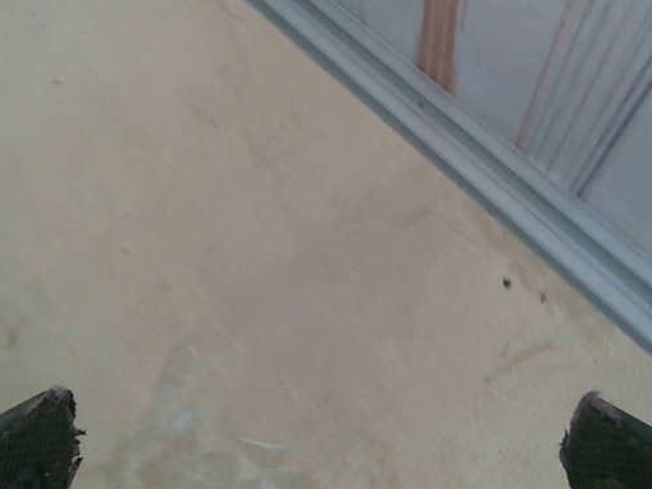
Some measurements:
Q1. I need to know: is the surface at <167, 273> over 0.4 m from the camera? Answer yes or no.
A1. No

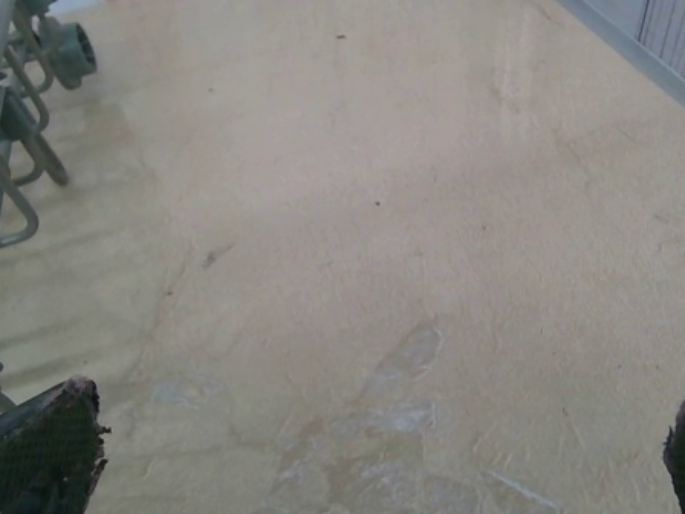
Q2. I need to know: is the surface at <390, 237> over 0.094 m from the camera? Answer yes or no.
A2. Yes

